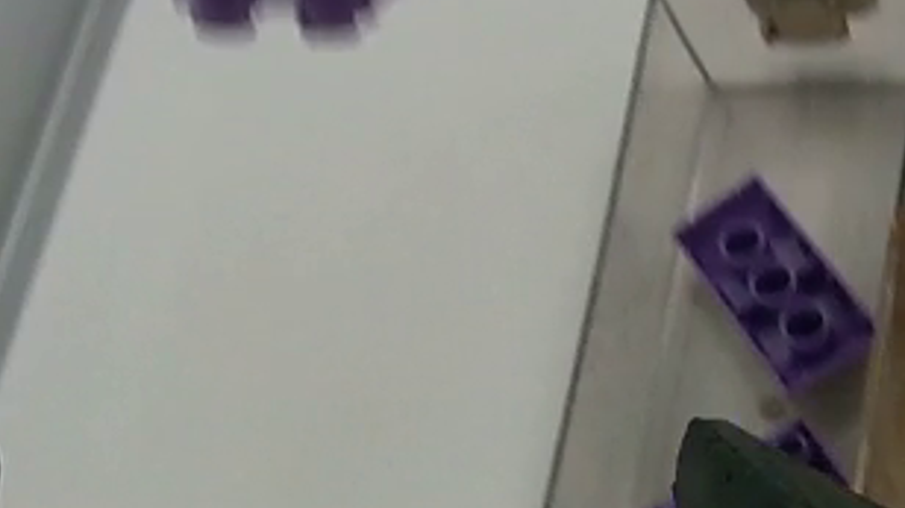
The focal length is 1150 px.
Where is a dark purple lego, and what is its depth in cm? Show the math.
Location: (797, 312)
Opposite edges: (737, 318), (820, 257)
Apparent size = sqrt((820 - 737)^2 + (318 - 257)^2) = 103 px
Actual size ≈ 2.9 cm
Distance = focal length * actual size / apparent size = 1150 * 2.9 / 103 = 32.4 cm
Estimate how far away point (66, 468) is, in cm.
47.9
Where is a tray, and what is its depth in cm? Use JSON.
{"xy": [771, 77], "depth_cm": 37.1}
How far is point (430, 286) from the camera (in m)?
0.418
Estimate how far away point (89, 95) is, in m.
0.560
